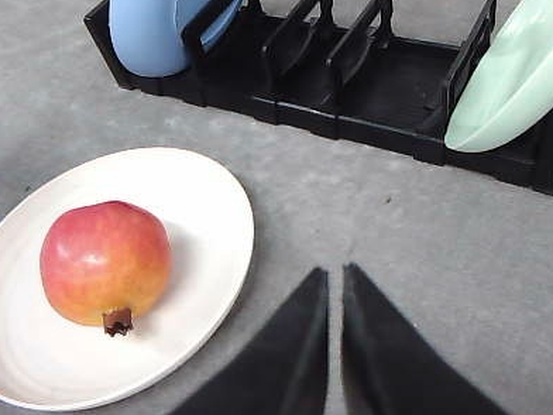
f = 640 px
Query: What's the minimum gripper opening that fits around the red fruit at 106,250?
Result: That'd be about 7.9 centimetres.
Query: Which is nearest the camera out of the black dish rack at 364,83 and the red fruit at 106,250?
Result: That would be the red fruit.
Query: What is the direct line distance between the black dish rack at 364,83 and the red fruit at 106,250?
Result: roughly 24.8 centimetres
